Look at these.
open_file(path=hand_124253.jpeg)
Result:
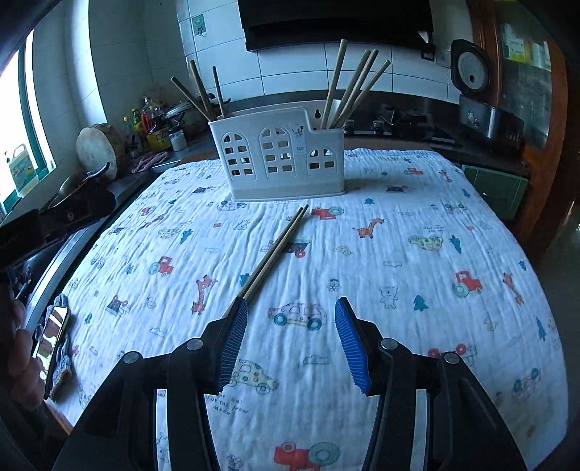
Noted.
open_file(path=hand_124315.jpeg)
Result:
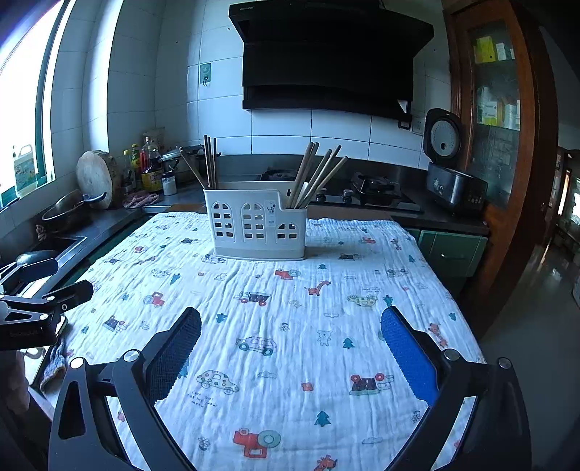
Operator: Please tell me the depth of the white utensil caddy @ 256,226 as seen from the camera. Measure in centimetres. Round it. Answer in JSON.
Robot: {"result_cm": 41}
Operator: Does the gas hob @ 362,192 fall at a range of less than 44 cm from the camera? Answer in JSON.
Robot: {"result": false}
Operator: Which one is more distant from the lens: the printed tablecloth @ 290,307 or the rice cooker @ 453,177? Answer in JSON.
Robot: {"result": "rice cooker"}
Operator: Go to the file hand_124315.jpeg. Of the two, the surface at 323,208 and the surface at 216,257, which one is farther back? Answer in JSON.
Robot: {"result": "surface at 323,208"}
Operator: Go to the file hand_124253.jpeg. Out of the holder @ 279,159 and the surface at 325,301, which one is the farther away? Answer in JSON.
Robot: {"result": "holder @ 279,159"}
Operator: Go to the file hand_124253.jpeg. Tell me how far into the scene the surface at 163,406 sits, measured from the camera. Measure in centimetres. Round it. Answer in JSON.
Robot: {"result_cm": 14}
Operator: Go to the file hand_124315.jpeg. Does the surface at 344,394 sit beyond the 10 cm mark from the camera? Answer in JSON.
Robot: {"result": true}
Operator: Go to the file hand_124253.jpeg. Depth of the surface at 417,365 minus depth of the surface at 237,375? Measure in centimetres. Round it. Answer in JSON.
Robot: {"result_cm": -9}
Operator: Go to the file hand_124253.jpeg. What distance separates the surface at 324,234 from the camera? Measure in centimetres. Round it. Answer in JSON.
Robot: {"result_cm": 27}
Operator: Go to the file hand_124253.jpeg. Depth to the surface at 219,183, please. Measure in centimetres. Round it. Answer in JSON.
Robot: {"result_cm": 43}
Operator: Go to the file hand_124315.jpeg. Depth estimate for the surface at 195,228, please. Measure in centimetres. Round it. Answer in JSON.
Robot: {"result_cm": 57}
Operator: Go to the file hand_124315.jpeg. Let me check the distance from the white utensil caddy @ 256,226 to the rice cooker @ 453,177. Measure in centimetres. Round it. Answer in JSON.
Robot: {"result_cm": 88}
